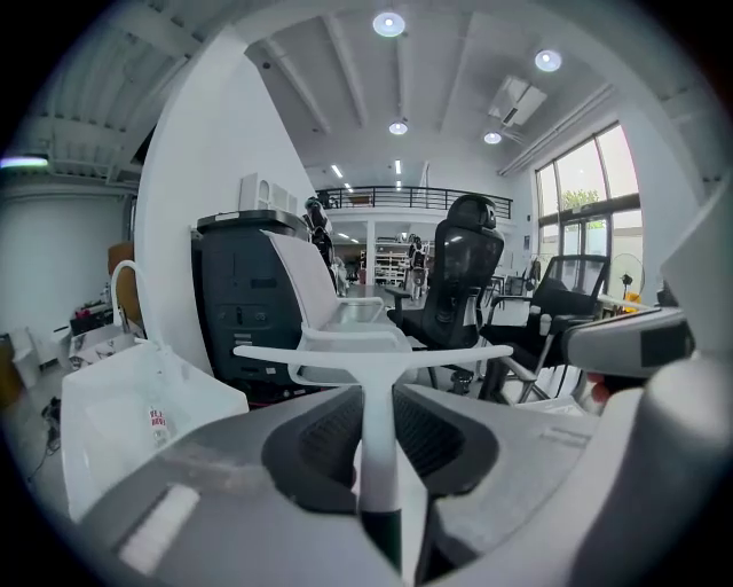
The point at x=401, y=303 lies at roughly 3.3 ft from the camera.
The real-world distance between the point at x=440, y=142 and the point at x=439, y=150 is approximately 0.8 ft.
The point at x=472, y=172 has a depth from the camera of 14.1 ft.
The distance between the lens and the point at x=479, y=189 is 14.5 ft.
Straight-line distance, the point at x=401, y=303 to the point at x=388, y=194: 17.3 ft.
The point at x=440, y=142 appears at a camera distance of 13.2 ft.
